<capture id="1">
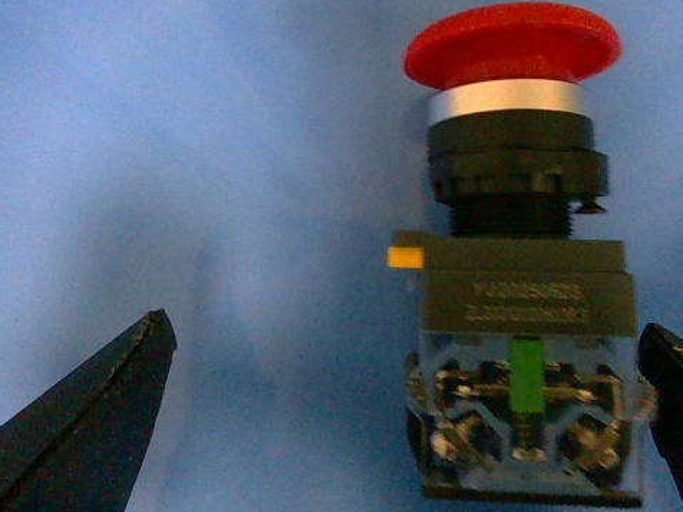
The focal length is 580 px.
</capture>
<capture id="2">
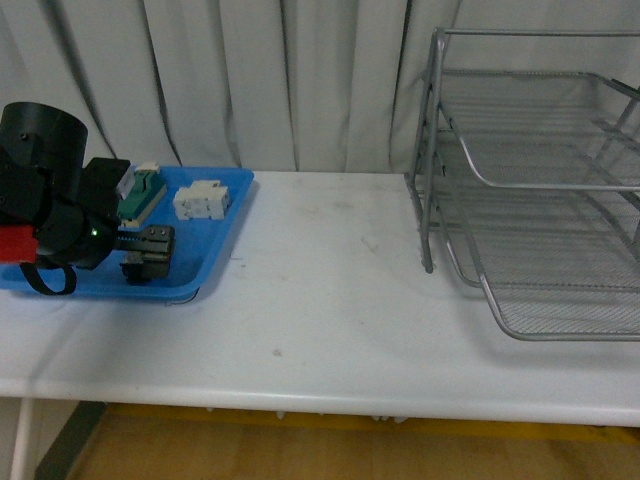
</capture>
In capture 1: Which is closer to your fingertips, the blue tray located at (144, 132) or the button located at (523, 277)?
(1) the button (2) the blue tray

1

